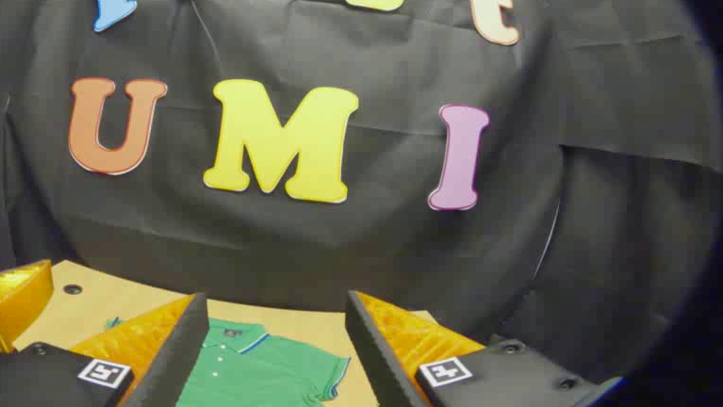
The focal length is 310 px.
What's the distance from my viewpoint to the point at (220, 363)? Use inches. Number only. 19.0
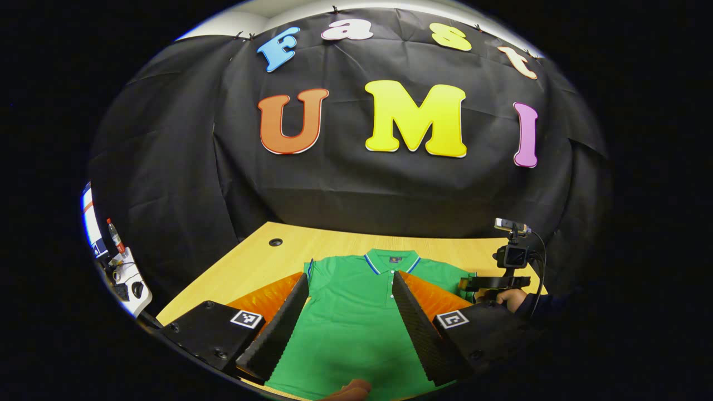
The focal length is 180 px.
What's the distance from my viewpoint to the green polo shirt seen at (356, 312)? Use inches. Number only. 12.5
